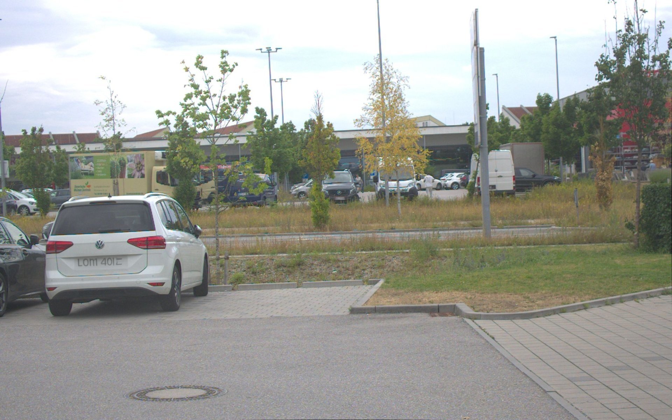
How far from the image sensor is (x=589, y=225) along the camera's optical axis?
39.0 meters

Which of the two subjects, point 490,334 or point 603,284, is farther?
point 603,284

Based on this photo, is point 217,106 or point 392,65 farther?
point 392,65

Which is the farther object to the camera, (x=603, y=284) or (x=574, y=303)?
(x=603, y=284)

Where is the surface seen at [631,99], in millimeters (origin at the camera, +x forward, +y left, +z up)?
(24090, -5988, 2123)

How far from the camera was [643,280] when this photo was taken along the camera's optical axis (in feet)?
54.7

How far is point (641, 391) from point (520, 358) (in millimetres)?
1987

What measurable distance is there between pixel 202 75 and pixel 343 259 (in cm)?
595

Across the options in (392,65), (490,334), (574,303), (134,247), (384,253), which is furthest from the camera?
(392,65)

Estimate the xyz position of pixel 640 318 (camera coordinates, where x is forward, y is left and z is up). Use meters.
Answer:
(13.37, -3.42, -1.25)

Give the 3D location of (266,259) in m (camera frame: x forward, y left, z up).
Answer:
(28.47, 1.59, -1.26)

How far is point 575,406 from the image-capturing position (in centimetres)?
843

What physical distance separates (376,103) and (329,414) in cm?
4576

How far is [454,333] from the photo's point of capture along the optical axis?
1261 cm

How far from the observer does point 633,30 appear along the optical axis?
24126mm

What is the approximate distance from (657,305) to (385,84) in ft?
130

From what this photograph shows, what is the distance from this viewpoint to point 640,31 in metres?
23.9

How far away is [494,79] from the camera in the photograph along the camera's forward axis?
32.2 meters

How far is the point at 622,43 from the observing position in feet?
81.6

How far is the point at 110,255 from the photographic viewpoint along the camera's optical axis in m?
15.9

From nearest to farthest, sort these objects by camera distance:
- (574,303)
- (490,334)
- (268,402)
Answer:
(268,402) < (490,334) < (574,303)

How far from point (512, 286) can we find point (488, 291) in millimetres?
473

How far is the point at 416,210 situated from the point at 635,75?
29.1 m
